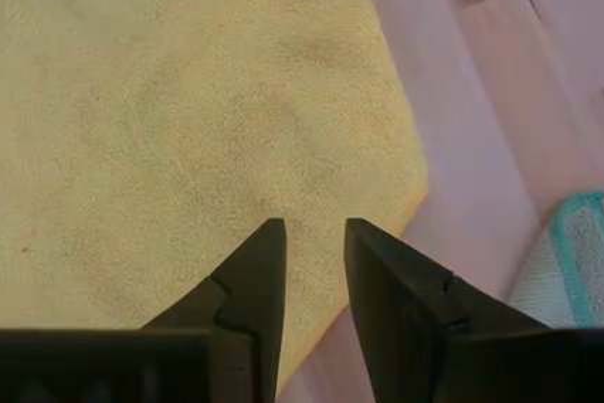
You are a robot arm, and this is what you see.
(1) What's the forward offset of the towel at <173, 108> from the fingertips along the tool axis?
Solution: 0.144 metres
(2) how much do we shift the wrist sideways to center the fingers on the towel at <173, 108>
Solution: left 0.063 metres
